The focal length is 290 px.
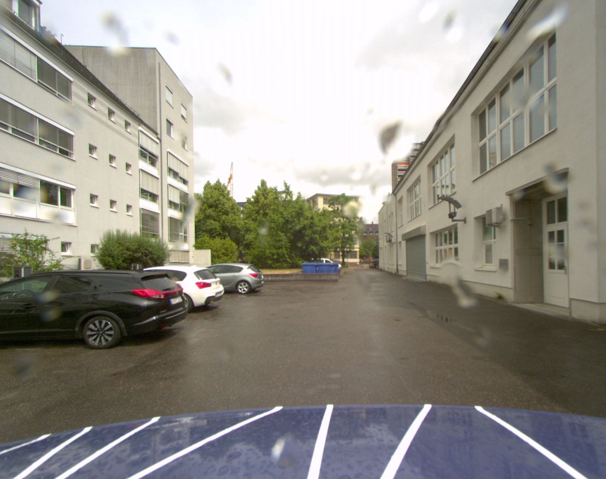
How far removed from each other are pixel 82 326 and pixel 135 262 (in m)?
11.3

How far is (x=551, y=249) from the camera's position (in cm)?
792

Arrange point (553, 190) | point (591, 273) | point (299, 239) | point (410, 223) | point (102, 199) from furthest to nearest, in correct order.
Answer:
point (299, 239) → point (410, 223) → point (102, 199) → point (553, 190) → point (591, 273)

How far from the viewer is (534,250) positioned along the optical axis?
8.19 meters

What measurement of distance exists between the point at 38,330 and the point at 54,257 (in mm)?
13464

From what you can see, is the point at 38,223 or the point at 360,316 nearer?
the point at 360,316

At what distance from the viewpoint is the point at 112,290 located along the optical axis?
19.1 feet

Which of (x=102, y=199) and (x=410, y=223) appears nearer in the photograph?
(x=102, y=199)

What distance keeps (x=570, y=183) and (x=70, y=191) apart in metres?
22.5

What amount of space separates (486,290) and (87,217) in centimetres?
2167

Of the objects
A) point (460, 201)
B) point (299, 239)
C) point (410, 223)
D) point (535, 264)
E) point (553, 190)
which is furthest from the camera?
point (299, 239)

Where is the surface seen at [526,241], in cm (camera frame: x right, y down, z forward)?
(694, 5, 829)

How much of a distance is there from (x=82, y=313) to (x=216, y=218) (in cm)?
3839

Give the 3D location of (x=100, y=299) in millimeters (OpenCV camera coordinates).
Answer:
(-3696, 1125, 5701)

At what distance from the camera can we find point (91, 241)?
19031 mm

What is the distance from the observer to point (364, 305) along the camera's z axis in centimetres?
1069

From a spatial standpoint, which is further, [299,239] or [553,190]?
[299,239]

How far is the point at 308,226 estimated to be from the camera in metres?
27.7

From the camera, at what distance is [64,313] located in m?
5.63

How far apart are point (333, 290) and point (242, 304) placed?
19.3ft

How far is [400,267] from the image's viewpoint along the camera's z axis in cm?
2775

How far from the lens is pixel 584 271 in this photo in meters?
5.70

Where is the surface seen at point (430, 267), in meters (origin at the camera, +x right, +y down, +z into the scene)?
(8.18, 1.76, 17.56)
